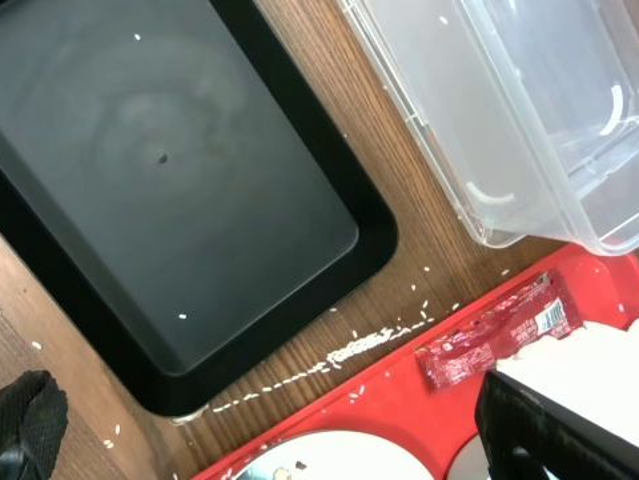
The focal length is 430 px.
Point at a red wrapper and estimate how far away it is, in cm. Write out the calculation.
Location: (534, 314)
Edge pixels: (484, 309), (508, 357)
Size in the image = sqrt((508 - 484)^2 + (357 - 309)^2) = 54 px
Real size: about 3.7 cm
Distance from the camera = focal length * real size / size in the image = 430 * 3.7 / 54 = 29.5 cm
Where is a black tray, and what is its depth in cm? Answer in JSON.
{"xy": [120, 118], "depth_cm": 27.4}
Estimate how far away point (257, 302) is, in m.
0.297
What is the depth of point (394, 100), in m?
0.305
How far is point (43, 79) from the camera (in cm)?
26.5
